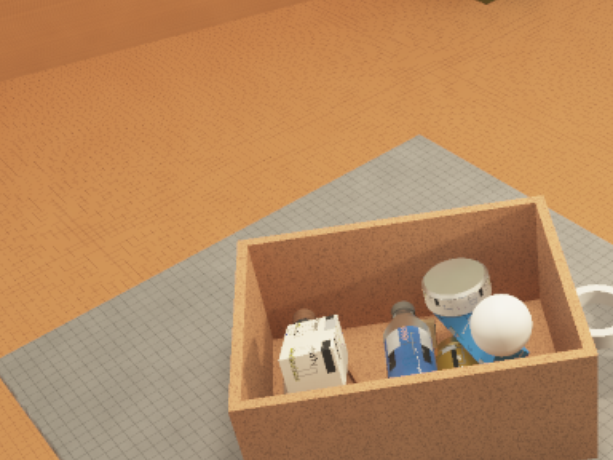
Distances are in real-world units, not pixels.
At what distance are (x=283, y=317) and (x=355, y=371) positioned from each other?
129mm

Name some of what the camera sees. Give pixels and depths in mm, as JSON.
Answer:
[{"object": "can", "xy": [455, 286], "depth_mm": 1252}, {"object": "box", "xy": [313, 355], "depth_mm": 1146}, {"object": "ball", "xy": [500, 325], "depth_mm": 1125}]

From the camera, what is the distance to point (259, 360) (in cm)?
128.9

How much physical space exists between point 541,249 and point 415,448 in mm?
323

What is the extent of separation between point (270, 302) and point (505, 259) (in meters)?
0.32

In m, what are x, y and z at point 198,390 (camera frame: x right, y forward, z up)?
(-0.142, 1.389, -0.213)

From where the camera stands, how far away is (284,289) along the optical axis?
4.540 ft

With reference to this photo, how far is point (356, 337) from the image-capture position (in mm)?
1409

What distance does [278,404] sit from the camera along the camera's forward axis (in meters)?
1.10

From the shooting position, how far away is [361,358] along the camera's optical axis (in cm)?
137.5

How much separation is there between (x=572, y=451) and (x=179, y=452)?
1.595ft

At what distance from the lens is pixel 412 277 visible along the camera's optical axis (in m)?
1.38

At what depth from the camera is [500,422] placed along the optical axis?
3.714 feet

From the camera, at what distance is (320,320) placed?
1.24m

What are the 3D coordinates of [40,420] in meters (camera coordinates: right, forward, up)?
(-0.347, 1.399, -0.251)
